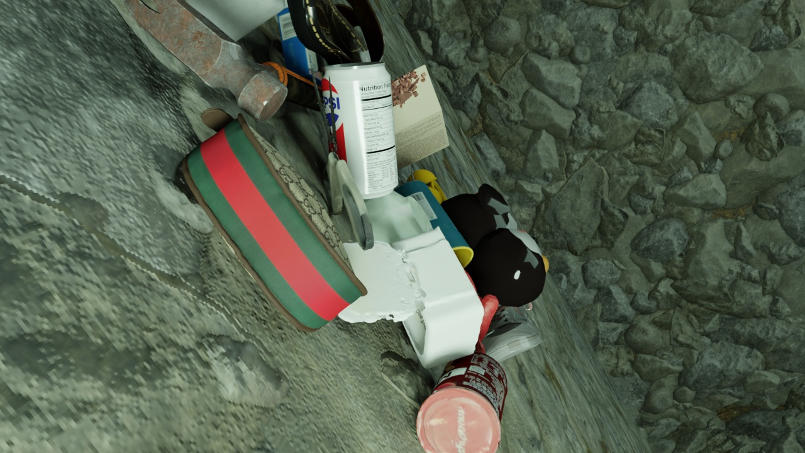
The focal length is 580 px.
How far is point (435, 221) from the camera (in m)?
0.71
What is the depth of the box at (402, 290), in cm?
52.7
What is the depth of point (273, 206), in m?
0.39
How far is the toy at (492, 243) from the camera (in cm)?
78.8
